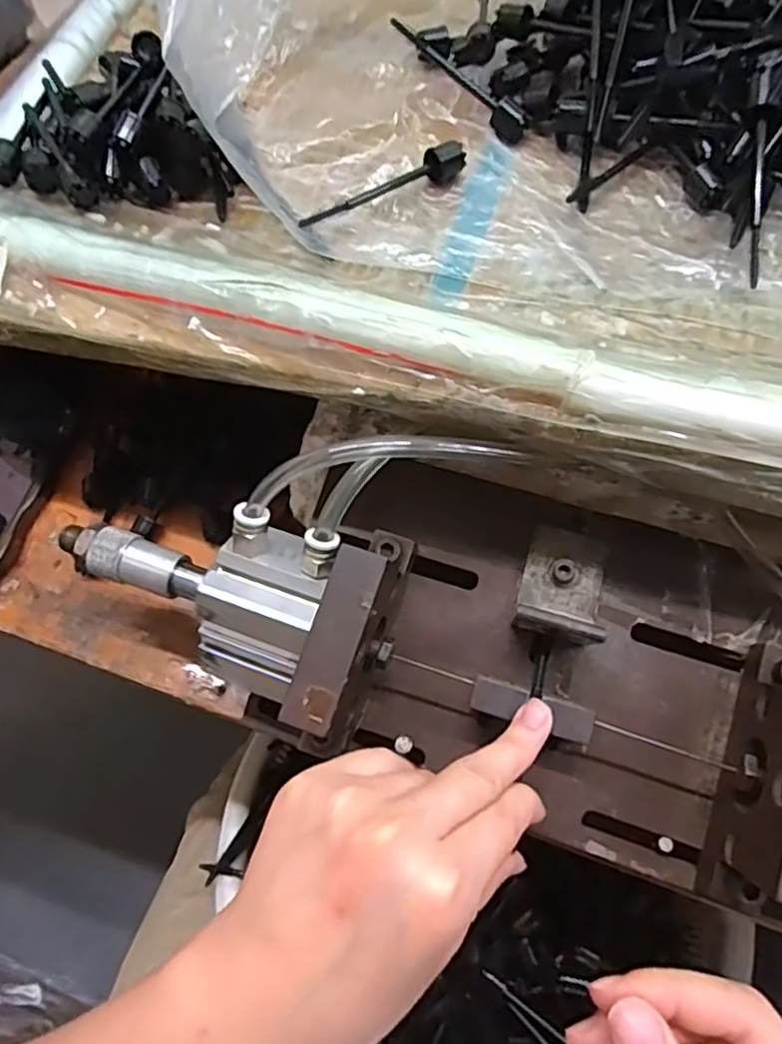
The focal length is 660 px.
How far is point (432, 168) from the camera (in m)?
0.296
